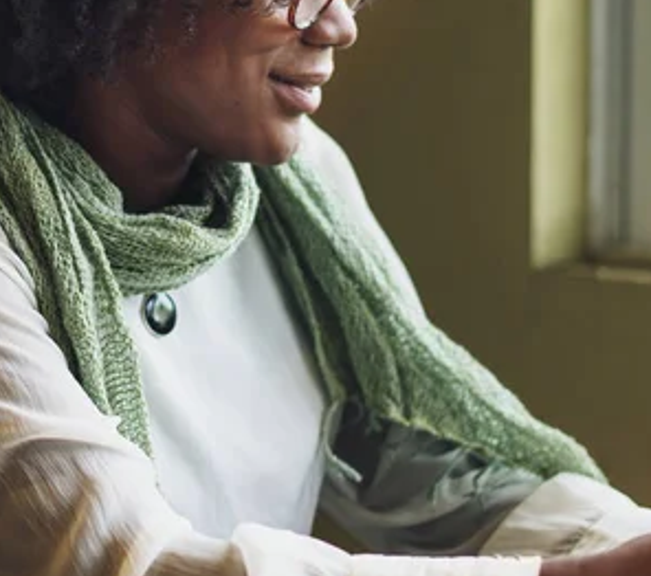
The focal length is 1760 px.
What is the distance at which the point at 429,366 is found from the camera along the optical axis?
5.06 ft

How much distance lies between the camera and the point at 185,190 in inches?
59.4

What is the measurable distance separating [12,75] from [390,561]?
1.74 ft

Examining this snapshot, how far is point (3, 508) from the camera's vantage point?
111 centimetres

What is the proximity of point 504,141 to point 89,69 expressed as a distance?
26.8 inches

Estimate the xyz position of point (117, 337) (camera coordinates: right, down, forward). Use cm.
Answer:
(-15, 4, 131)

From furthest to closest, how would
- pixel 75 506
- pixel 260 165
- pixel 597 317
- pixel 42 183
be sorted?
pixel 597 317 → pixel 260 165 → pixel 42 183 → pixel 75 506

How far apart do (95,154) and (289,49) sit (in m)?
0.20

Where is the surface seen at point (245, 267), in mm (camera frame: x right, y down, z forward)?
(-72, -19, 1597)

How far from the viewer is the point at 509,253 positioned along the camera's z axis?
1949 mm

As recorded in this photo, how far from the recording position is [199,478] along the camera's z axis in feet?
4.79

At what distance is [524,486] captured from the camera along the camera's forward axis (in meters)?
1.49

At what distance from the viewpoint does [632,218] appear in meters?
1.93

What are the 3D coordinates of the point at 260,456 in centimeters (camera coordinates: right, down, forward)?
(-5, 14, 151)

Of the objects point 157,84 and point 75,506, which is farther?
point 157,84

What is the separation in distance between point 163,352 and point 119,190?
0.48 feet

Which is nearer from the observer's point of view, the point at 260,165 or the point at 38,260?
the point at 38,260

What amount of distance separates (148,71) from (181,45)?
43 millimetres

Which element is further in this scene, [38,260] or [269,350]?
[269,350]

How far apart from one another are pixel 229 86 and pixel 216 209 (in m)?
0.15

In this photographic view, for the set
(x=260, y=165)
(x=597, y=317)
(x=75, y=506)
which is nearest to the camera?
(x=75, y=506)

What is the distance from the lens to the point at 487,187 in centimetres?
197

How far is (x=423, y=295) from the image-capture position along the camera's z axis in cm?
207
